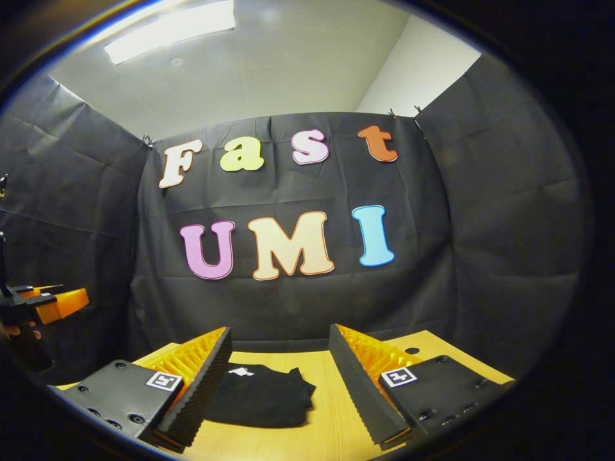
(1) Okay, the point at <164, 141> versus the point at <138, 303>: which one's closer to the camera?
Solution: the point at <138, 303>
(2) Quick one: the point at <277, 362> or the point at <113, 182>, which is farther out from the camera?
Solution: the point at <113, 182>
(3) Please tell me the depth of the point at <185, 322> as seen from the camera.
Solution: 833 mm
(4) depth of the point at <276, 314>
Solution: 862 mm
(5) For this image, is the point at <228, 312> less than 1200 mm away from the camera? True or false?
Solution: true
